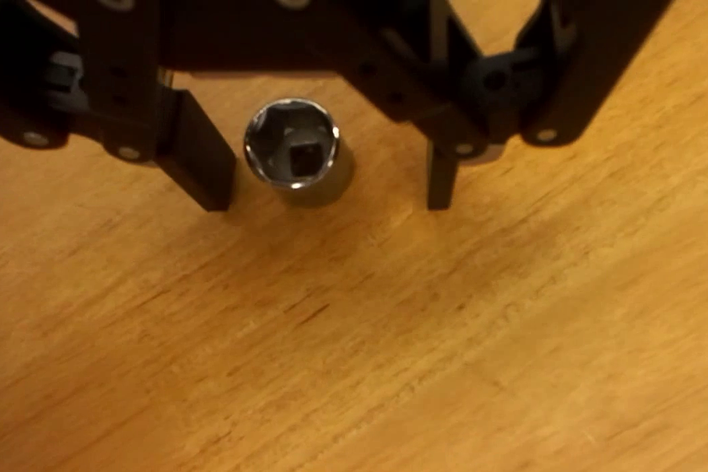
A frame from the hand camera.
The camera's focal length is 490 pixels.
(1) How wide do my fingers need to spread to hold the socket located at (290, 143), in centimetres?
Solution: Best guess: 3 cm.
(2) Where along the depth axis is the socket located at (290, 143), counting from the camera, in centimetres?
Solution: Close to 15 cm.
